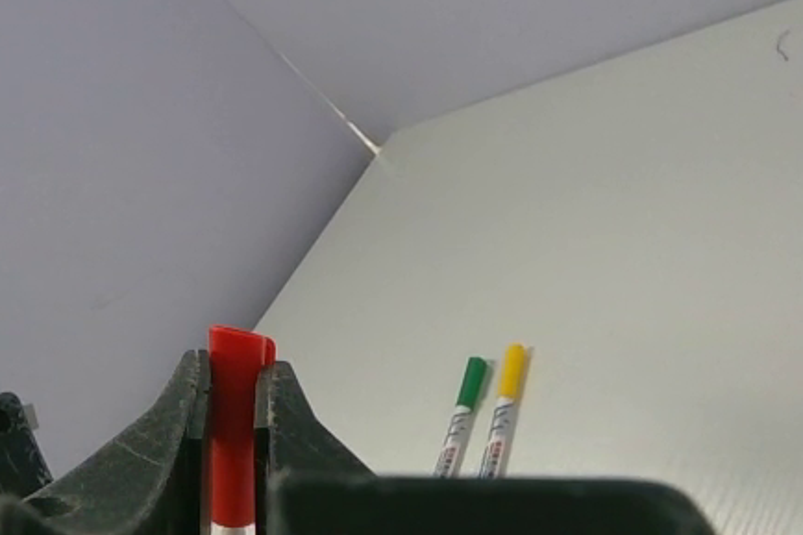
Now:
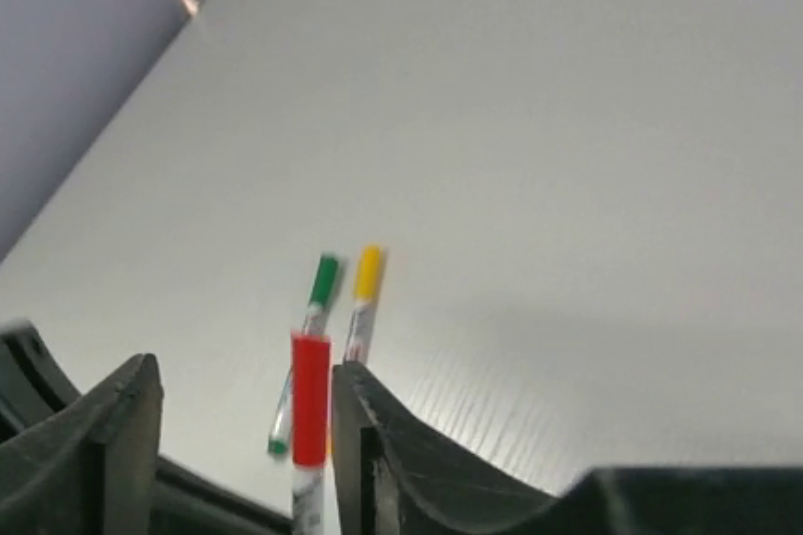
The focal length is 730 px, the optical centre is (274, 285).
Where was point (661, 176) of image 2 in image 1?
out of view
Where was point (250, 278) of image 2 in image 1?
[409, 386]
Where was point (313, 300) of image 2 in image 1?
[460, 402]
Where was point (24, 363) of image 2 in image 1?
moved
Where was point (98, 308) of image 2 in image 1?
hidden
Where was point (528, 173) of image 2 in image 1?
[672, 258]
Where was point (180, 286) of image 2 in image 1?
[349, 397]
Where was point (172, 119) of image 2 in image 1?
[352, 249]
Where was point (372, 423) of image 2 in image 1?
on the gripper
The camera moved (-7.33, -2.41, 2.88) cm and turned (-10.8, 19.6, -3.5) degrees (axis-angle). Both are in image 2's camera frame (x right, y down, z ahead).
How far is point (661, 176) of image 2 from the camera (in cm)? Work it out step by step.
Match in image 1: out of view, so can't triangulate
Depth ≈ 40.3 cm
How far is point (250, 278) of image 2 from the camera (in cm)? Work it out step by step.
Match in image 1: (409, 386)
Lens distortion: small
Corrected for the turn = (409, 386) rotated by (10.8, -19.6, 3.5) degrees = (154, 247)
Disparity in x = 154 - 250 = -96 px
Pixels from centre = 154 - 274 = -120 px
Depth = (focal length * move right - pixels from centre * move ahead) / disparity = (730 * (-7.33) - (-120) * 2.88) / (-96) = (-5350.9 - (-345.6)) / (-96) = -5005.3 / (-96) = 52.1 cm
